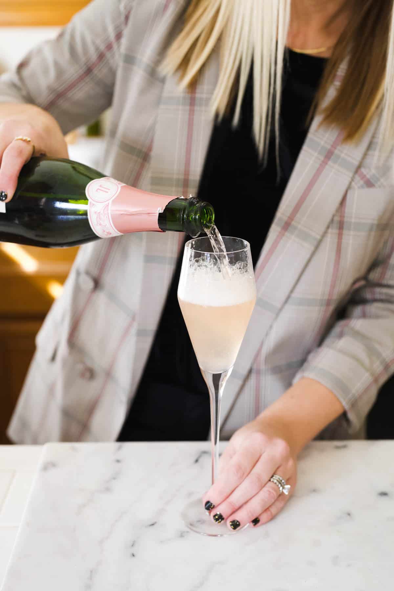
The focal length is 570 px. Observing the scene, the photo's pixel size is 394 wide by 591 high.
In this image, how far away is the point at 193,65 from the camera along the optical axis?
889 millimetres

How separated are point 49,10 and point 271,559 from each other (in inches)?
74.6

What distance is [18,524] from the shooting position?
622 mm

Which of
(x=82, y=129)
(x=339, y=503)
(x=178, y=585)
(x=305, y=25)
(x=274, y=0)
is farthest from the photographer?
(x=82, y=129)

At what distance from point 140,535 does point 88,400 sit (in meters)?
0.49

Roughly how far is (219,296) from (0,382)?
1442 mm

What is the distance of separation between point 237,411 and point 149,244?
321mm

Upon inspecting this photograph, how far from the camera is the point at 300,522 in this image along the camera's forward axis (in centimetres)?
62

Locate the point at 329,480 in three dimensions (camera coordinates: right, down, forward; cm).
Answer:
(16, 23, 69)

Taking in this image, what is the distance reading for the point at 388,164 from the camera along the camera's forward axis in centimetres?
91

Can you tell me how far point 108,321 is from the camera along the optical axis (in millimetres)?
1012

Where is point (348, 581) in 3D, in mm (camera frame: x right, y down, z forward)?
(142, 269, 532)

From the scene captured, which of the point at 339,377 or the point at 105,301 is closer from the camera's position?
the point at 339,377

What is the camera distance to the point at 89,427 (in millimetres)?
1059

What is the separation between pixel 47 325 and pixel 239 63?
0.60 m

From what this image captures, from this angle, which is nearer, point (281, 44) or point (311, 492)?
point (311, 492)

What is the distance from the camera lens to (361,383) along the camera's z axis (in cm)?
87

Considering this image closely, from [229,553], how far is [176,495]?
11cm

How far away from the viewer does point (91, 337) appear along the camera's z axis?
1.03 meters

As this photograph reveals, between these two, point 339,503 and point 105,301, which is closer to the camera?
point 339,503

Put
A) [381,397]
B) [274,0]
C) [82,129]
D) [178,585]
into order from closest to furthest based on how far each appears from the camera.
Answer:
[178,585], [274,0], [381,397], [82,129]

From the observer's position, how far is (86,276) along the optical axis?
101 cm

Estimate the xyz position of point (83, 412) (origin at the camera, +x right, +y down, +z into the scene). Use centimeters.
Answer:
(-21, 22, 106)
